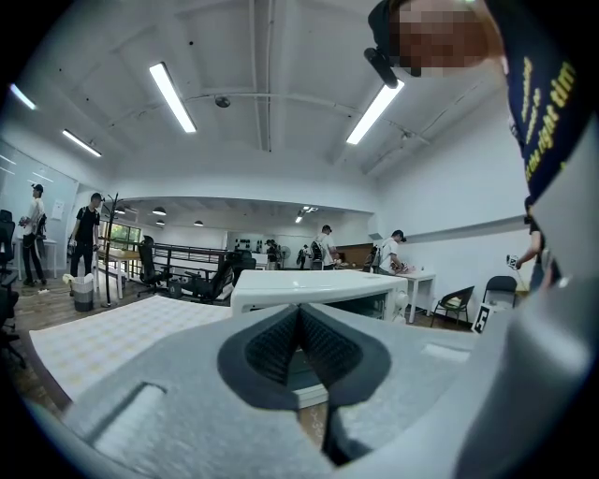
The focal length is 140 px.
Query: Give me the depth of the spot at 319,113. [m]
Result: The distance between the lens and the spot at 319,113 is 2.016 m.
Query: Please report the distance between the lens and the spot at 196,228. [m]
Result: Looking through the camera, the spot at 196,228 is about 4.447 m away.
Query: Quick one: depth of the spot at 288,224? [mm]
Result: The spot at 288,224 appears at a camera distance of 4963 mm.
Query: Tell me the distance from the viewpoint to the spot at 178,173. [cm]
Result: Along the camera's viewing axis, the spot at 178,173 is 259.8 cm out.
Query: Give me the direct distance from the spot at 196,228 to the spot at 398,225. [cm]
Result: The distance from the spot at 196,228 to the spot at 398,225 is 614.0 cm.
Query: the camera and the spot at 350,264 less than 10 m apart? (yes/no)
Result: yes
